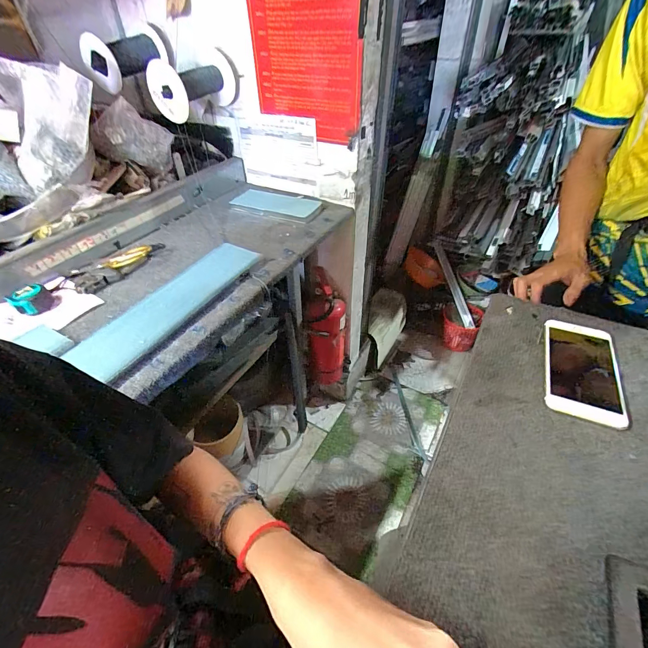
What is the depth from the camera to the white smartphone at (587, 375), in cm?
41.4
